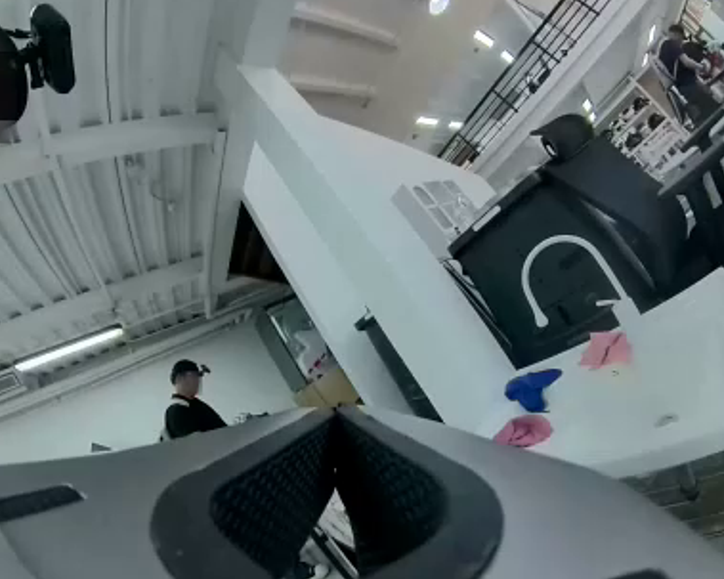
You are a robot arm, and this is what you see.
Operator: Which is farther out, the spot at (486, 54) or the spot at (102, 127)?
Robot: the spot at (486, 54)
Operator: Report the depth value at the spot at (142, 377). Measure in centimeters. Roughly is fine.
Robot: 302 centimetres
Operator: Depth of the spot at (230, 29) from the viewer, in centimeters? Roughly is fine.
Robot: 107 centimetres
